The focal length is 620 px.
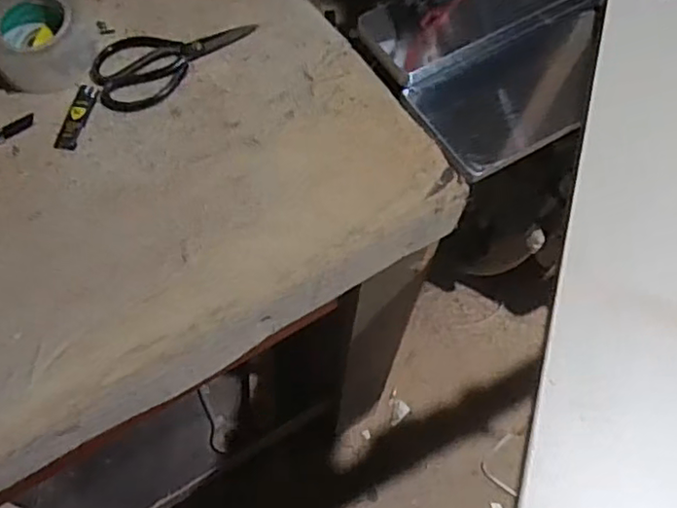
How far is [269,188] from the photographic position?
653mm

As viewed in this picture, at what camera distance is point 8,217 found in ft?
2.00

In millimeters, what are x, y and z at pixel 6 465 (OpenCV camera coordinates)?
(-297, 189, 516)

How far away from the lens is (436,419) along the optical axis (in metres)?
1.50

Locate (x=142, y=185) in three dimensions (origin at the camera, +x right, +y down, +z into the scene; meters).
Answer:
(-0.204, -0.070, 0.638)

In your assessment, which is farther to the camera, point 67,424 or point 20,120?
point 20,120

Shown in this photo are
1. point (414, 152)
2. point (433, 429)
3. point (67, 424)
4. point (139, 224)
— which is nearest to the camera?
point (67, 424)

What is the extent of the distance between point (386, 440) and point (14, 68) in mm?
1135

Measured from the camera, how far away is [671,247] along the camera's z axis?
63.8 cm

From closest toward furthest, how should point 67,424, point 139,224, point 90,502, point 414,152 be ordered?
point 67,424
point 139,224
point 414,152
point 90,502

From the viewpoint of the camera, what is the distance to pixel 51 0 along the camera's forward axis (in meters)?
0.71

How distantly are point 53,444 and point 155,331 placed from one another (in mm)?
151

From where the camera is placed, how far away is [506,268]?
1.58 metres

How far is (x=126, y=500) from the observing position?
3.492 ft

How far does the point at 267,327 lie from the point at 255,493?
958 mm

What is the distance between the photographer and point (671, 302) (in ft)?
2.01

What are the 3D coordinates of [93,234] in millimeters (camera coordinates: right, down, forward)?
(-244, -20, 604)

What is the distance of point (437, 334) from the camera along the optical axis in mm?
1564

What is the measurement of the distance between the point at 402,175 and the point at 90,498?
2.623 ft

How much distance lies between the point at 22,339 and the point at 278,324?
250 millimetres

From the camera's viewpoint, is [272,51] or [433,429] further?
[433,429]

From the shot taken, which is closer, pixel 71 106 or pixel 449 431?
pixel 71 106

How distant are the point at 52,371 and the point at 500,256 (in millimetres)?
1226
